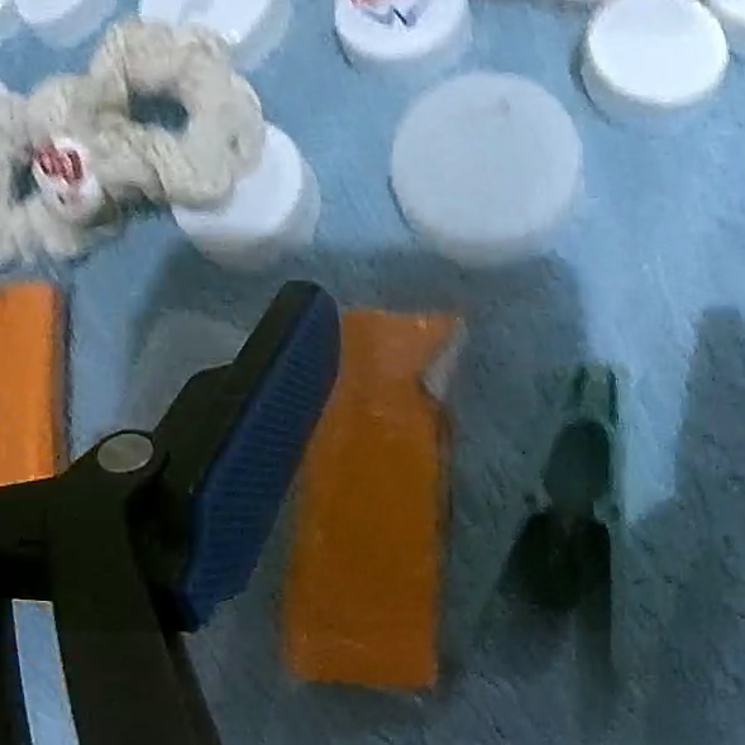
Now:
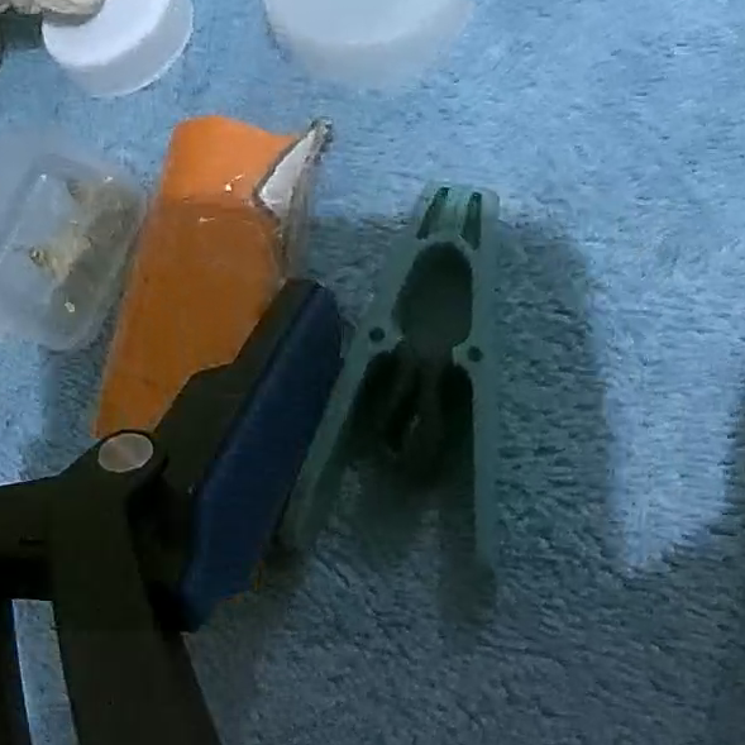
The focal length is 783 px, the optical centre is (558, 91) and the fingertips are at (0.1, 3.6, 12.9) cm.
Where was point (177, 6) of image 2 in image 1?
[305, 186]
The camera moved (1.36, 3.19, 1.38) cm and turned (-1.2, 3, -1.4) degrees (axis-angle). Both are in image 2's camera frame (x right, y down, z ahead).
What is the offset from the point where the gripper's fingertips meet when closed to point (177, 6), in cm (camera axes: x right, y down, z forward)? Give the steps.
In image 1: (305, 186)
Lens distortion: too large to triangulate
Depth by eye ≈ 13.9 cm
Right of the camera ≈ -7.4 cm
Down from the camera ≈ -1.7 cm
From the fingertips = (right, down, depth) - fingertips = (-7.4, -1.7, 13.9) - (0.1, 3.6, 12.9) = (-7.5, -5.3, 1.0) cm
Is that point where the fingertips would close? no
